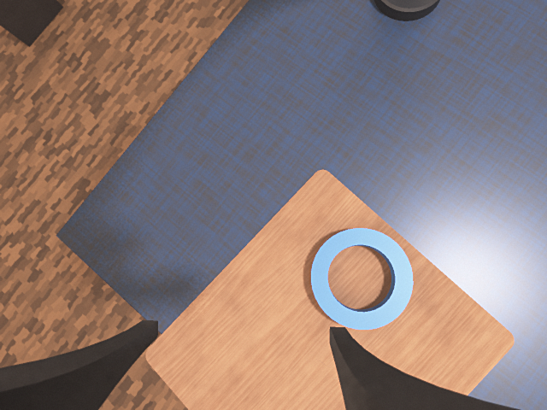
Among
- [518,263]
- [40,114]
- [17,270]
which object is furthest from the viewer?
[40,114]

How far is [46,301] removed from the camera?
4.258ft

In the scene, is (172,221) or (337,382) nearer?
(337,382)

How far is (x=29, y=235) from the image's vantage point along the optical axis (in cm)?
134.5

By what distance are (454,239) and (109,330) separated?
1.164 m

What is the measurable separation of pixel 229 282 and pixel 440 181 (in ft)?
0.951

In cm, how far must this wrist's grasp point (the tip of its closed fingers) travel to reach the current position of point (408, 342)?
34.5

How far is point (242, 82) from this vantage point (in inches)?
20.45

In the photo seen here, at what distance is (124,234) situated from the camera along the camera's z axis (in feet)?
1.666

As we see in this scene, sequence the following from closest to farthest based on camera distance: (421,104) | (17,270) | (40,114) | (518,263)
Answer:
(518,263), (421,104), (17,270), (40,114)

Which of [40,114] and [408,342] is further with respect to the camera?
[40,114]

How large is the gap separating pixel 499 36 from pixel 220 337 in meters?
0.519

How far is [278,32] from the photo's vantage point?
524mm

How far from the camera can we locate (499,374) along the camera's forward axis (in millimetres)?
425

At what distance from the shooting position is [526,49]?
0.476m

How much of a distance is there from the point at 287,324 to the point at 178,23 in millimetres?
1296

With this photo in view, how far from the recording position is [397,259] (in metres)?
0.433

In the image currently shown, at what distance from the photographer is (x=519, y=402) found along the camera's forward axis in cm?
41.8

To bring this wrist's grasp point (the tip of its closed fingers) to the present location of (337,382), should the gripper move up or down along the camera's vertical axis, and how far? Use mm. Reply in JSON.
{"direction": "down", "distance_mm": 155}

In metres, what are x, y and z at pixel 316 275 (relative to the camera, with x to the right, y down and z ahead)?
(0.050, 0.082, 0.442)

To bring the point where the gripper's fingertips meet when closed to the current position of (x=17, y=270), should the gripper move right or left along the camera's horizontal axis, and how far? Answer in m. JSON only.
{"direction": "left", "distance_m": 0.886}

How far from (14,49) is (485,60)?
1674 mm

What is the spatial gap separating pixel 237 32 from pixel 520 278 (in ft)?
1.569

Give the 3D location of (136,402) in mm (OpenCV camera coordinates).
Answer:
(-437, 630, 1207)

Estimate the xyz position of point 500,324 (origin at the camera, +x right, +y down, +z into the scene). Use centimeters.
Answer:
(25.8, 13.6, 43.1)

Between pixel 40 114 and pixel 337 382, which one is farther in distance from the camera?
pixel 40 114

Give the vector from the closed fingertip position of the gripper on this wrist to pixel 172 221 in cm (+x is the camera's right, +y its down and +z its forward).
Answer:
(-12.1, -3.1, 34.3)
